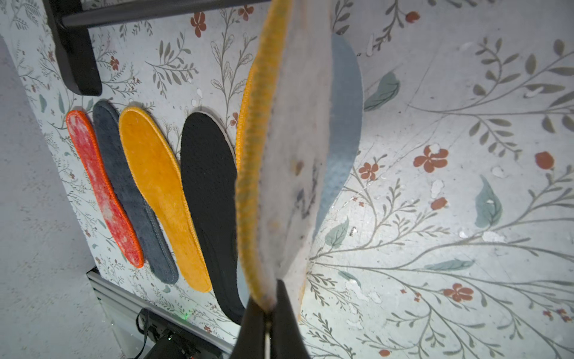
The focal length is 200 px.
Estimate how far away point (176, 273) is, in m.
0.319
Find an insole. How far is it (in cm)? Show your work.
Pixel: (150, 157)
Edge pixels: (130, 106), (201, 291)
Size in the image = √((201 - 130)² + (291 - 106)²) = 198 px
Real size ≈ 24.7 cm
Distance = focal length × real size / size in the image = 200 × 24.7 / 198 = 24.9 cm
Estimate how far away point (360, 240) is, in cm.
16.4
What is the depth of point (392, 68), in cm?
12.0
